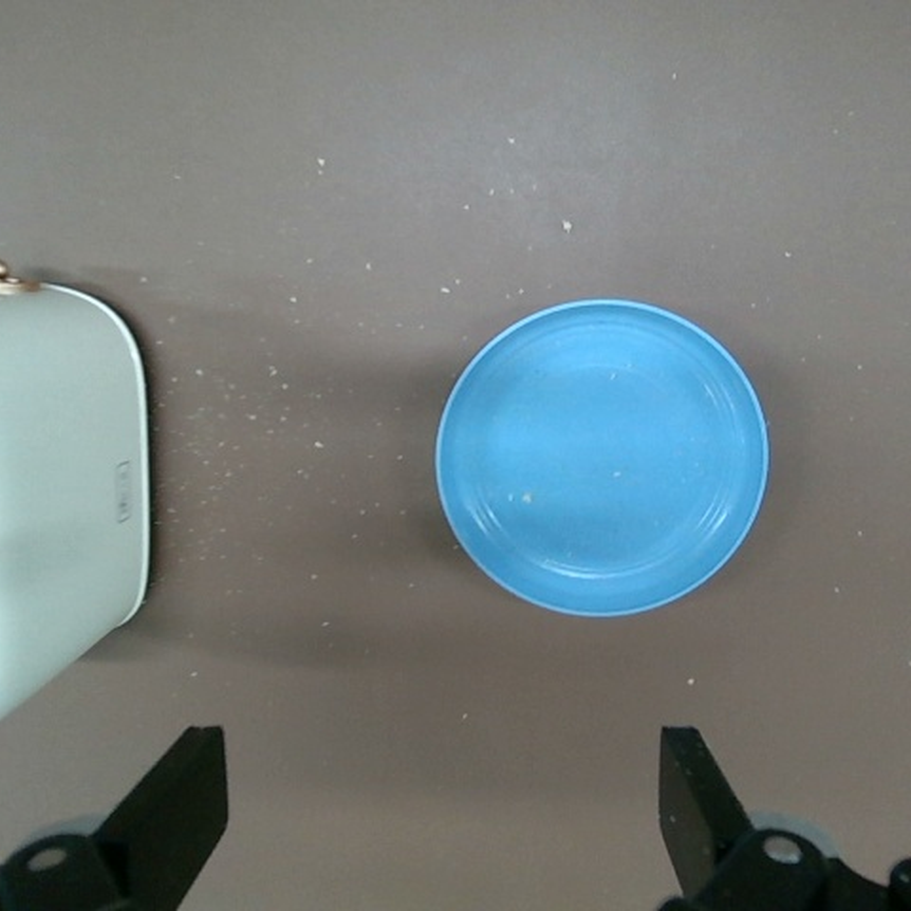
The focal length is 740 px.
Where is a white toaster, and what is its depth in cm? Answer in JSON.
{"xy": [12, 378], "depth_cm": 34.8}
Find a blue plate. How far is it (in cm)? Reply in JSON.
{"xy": [602, 446], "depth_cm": 45.7}
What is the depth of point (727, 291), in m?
0.435
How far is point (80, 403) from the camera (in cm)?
39.4
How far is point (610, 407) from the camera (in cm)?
45.0
